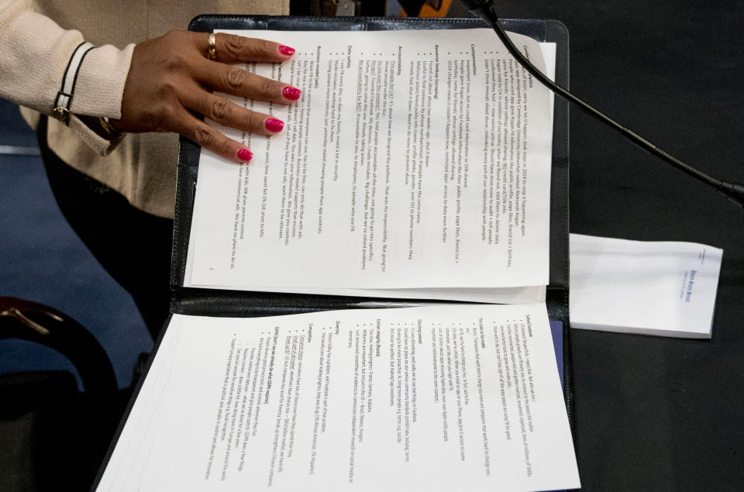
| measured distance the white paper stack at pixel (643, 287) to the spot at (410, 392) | 9.1 inches |
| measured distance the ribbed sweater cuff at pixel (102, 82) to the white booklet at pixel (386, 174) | 9.7 inches |
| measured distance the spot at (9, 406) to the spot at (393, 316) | 15.7 inches |
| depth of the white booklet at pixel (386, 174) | 27.5 inches |
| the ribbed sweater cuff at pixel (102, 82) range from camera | 29.0 inches |
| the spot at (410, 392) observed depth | 25.0 inches |
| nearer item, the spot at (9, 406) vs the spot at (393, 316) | The spot at (393, 316) |
